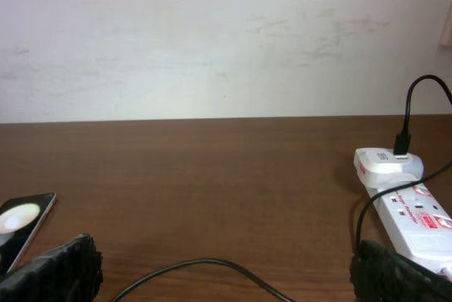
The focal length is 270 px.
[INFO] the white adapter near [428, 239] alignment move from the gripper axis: right by 8 in, down by 5 in
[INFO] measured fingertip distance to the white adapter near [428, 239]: 11 in
